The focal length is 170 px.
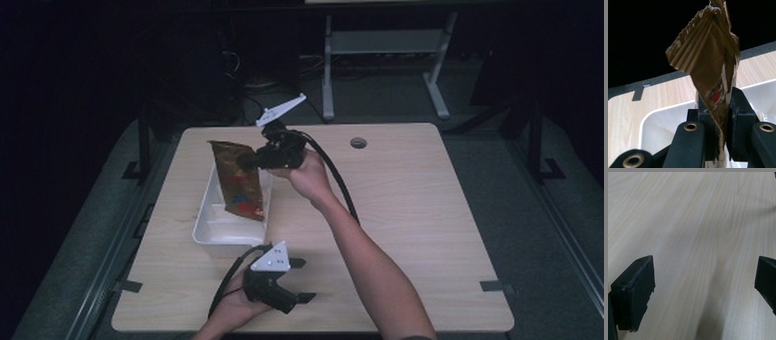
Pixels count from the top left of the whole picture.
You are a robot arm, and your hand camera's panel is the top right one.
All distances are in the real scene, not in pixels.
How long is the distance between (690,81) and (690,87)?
20 millimetres

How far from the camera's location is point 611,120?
404mm

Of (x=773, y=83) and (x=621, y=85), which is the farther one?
(x=621, y=85)

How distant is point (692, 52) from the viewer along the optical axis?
0.063m

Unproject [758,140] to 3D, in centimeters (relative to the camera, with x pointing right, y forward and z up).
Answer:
(2.5, 6.4, -2.1)

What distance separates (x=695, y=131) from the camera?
68 millimetres

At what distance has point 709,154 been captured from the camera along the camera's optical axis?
0.260 feet

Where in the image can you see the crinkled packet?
(714, 67)

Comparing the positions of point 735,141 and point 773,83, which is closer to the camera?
point 735,141

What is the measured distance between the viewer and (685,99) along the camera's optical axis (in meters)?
0.400

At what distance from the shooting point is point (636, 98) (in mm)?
434

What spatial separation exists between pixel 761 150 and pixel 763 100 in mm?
247

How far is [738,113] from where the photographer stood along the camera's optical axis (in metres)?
0.075

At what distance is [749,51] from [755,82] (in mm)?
911

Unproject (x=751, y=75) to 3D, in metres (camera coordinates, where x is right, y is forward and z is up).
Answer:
(0.141, 0.400, 0.021)

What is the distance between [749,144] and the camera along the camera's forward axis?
7.3 cm

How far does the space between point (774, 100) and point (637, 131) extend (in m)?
0.276

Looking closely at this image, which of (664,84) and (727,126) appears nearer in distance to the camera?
(727,126)
